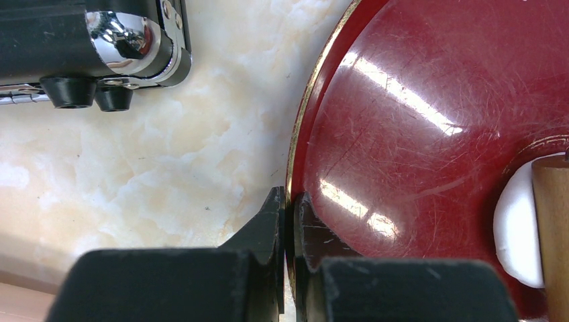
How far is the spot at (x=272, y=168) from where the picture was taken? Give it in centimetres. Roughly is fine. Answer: About 16 cm
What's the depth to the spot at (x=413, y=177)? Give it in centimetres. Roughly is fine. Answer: About 15 cm
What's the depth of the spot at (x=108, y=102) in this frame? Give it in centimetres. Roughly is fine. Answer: About 12 cm
